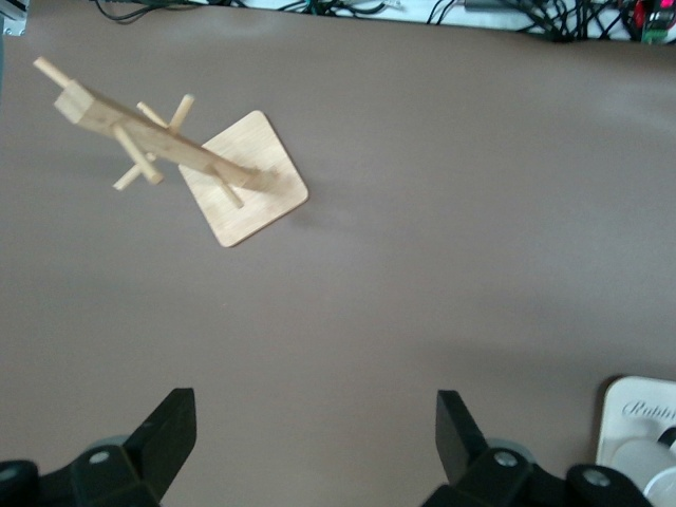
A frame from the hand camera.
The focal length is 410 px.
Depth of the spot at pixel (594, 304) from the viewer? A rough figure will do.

57 cm

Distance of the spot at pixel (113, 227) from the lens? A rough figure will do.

68 cm

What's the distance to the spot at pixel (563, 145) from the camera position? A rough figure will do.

58 cm

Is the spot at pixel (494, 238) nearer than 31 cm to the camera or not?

No

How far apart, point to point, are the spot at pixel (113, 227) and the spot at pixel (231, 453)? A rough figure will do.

42 cm

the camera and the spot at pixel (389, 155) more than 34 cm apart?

Yes

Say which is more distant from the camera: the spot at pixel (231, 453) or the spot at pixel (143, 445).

The spot at pixel (231, 453)

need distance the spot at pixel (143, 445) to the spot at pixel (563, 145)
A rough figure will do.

63 cm

